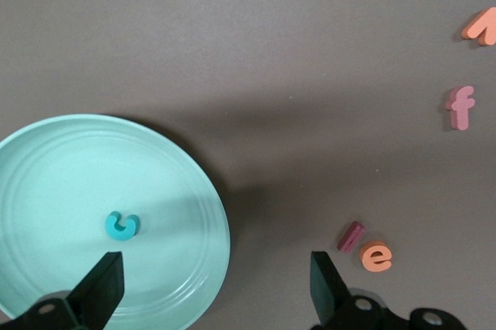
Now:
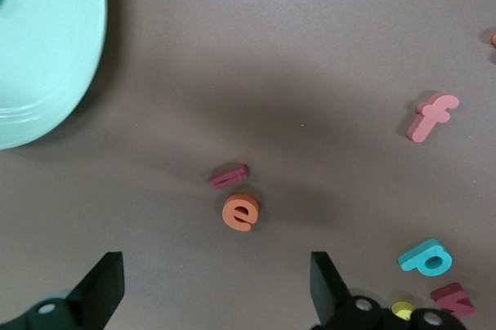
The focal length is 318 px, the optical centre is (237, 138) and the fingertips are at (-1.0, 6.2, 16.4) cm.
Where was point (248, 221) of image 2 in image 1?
[386, 259]
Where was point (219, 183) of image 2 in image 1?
[348, 246]
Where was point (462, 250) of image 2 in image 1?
out of view
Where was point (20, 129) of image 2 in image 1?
[195, 299]
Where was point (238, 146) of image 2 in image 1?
[343, 212]
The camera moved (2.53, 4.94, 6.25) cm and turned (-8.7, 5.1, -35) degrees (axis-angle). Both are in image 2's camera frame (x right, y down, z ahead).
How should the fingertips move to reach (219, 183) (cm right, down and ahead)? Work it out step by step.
Match in image 1: (348, 246)
Lens distortion: small
Corrected for the turn = (348, 246) rotated by (8.7, -5.1, 35) degrees = (252, 228)
Parallax in y = 228 - 183 = 45 px
Pixels from centre = 228 - 138 = 90 px
Depth = (focal length * move down - pixels from centre * move ahead) / parallax = (318 * 4.94 - 90 * 6.25) / 45 = (1570.92 - 562.5) / 45 = 1008.42 / 45 = 22.4 cm
Right of the camera = (x - centre x) * depth / focal length = (219 - 237) * 22.4 / 318 = -1.3 cm
Down from the camera = (y - centre y) * depth / focal length = (183 - 138) * 22.4 / 318 = 3.2 cm
Offset = (right, down, depth) - fingertips = (-1.3, 3.2, 22.4) - (-1.0, 6.2, 16.4) = (-0.3, -3.0, 6.0) cm
Would closing now pinch that exact spot? no
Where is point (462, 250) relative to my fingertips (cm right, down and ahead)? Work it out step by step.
Match in image 1: out of view, so can't triangulate
Depth by eye ≈ 22.2 cm
Right of the camera ≈ 15.9 cm
Down from the camera ≈ 7.9 cm
Offset = (right, down, depth) - fingertips = (15.9, 7.9, 22.2) - (-1.0, 6.2, 16.4) = (16.9, 1.7, 5.8) cm
Would closing now pinch that exact spot? no
